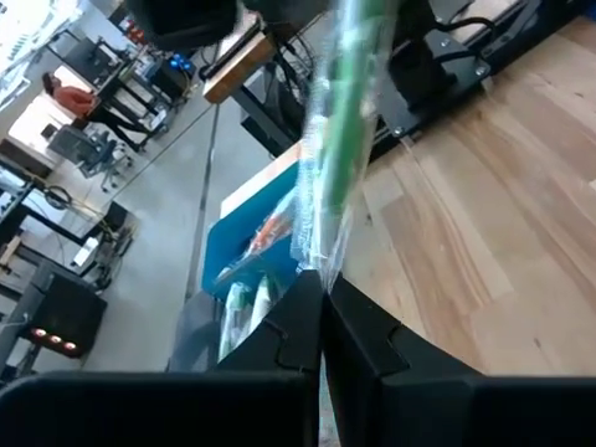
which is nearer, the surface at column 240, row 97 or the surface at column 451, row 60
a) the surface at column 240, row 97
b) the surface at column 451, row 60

b

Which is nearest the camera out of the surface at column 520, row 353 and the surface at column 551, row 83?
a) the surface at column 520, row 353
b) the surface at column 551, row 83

a

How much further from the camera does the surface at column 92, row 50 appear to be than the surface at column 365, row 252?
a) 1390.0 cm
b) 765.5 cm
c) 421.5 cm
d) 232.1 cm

c

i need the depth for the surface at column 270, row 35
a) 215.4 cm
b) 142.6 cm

b

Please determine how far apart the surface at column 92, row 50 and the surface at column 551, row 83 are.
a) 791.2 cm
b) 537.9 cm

b

